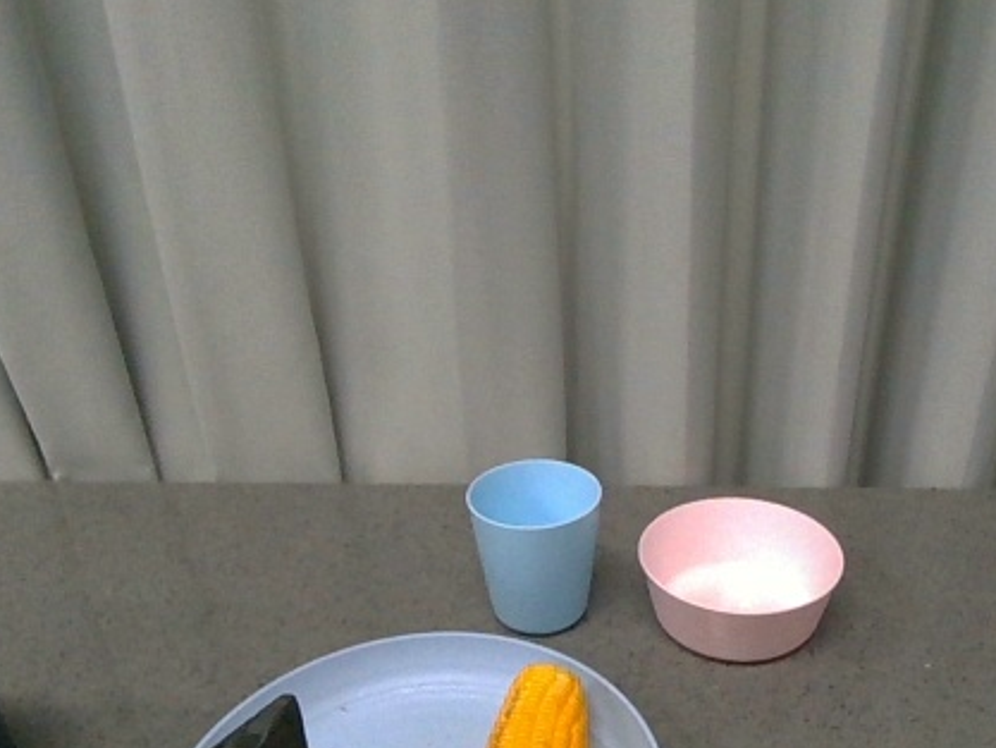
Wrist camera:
Query: How wide is the pink bowl at (746, 572) where the fingers would close on it?
[1] 23.1 cm [2] 11.3 cm
Result: 2
Query: Let me know the depth of the pink bowl at (746, 572).
[1] 98.0 cm [2] 60.6 cm
Result: 2
Query: Give me the depth of the light-blue cup at (533, 507).
[1] 39.2 cm [2] 58.0 cm
Result: 2
